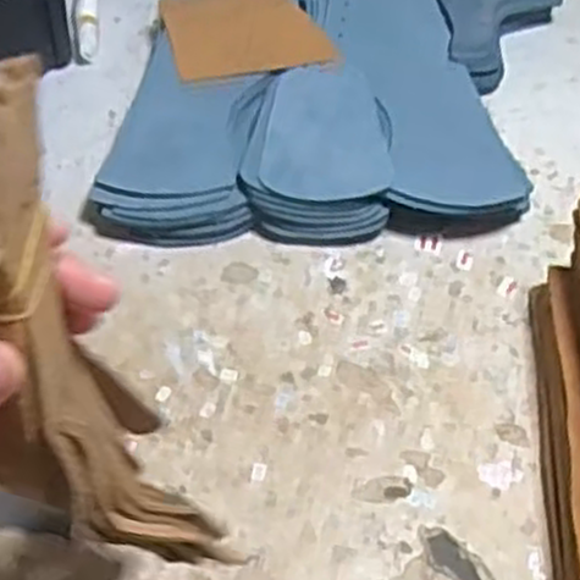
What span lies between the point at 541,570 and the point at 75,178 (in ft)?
0.96

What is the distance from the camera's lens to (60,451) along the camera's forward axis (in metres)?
0.24

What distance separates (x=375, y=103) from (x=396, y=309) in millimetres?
113

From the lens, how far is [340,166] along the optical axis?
0.48 meters

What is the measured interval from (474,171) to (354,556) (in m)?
0.20

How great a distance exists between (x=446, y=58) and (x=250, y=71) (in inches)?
4.19

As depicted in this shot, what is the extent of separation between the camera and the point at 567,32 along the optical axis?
0.58 m

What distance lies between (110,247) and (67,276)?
0.24 m

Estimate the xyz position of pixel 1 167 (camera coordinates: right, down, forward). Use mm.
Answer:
(-61, -26, 201)

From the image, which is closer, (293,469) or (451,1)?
(293,469)

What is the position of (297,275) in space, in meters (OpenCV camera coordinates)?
(0.003, -0.007, 0.473)

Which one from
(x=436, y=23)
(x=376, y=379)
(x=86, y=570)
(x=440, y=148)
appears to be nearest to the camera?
(x=86, y=570)

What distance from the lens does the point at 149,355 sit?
44.4cm

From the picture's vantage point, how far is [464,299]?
0.47m

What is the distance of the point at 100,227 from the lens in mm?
482

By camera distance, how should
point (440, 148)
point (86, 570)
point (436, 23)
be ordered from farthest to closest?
point (436, 23), point (440, 148), point (86, 570)

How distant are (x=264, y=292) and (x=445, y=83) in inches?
6.02

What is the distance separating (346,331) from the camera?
0.46 m

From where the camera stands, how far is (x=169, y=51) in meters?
0.53

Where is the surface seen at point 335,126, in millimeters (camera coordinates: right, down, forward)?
(23, -83, 494)

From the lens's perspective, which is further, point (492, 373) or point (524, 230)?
point (524, 230)

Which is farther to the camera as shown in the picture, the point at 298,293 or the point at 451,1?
the point at 451,1

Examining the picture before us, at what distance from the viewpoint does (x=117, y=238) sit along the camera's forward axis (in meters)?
0.48
